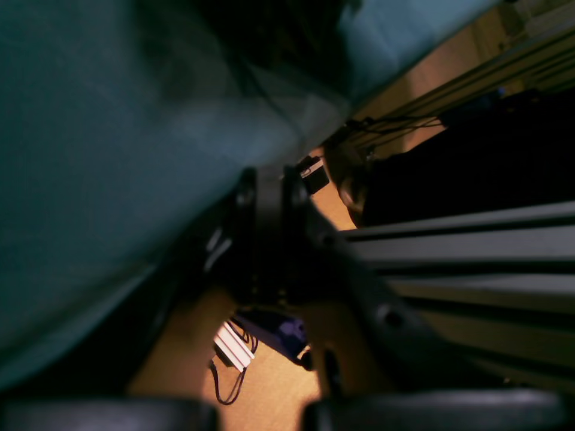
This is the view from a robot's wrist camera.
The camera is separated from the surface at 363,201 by 1.34 meters.
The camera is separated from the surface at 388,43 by 0.34 meters.
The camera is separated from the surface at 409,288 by 0.18 meters.
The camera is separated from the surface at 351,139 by 1.25 meters.
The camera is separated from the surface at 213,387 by 0.95 meters.
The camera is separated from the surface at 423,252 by 0.19 meters.
